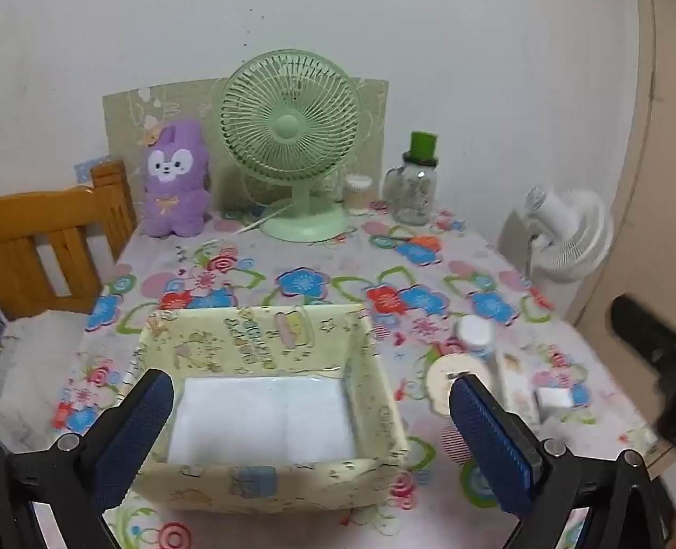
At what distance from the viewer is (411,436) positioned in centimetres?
29.0

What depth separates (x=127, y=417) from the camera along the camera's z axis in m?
0.069

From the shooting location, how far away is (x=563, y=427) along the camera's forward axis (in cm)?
28.7

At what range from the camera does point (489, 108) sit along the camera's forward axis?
2.321ft

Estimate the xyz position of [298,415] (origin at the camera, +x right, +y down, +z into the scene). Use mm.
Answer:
(-36, 135, 294)

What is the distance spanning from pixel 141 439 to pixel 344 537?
0.219m

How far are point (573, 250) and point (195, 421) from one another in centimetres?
91.0

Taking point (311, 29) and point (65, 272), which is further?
point (65, 272)

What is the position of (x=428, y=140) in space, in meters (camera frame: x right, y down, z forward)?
(0.177, -0.253, 0.582)

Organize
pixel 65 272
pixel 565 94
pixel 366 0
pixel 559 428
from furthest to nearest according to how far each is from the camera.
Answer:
pixel 565 94, pixel 65 272, pixel 366 0, pixel 559 428

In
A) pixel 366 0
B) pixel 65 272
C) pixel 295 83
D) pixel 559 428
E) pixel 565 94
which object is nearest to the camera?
pixel 559 428

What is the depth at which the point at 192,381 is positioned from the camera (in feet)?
1.010

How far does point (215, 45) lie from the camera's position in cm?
49.2

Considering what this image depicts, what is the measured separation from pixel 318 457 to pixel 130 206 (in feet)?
2.035

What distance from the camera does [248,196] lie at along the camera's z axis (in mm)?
687

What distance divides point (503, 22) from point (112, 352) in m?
1.032

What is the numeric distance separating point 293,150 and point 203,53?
1.018 feet

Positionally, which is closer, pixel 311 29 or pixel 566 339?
pixel 566 339

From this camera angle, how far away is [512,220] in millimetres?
933

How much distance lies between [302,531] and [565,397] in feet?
0.964

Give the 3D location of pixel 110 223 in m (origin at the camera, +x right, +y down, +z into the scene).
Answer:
(-0.477, -0.111, 0.576)

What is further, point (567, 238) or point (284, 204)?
point (567, 238)

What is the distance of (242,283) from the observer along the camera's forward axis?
18.63 inches
